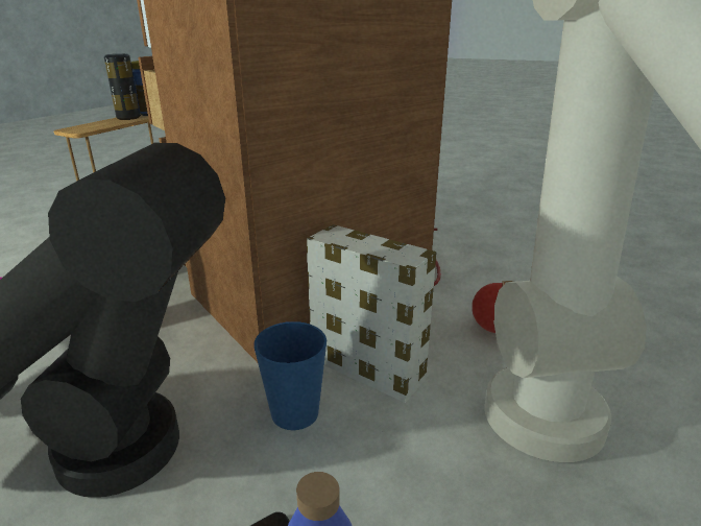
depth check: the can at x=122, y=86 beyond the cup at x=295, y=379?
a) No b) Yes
b
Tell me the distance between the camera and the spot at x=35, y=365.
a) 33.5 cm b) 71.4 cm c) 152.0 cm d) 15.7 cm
b
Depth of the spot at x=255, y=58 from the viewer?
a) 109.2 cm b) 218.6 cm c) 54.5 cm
c
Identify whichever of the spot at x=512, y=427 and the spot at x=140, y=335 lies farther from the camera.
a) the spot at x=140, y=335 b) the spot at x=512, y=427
b
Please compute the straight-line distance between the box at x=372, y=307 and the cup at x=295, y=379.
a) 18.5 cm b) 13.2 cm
b
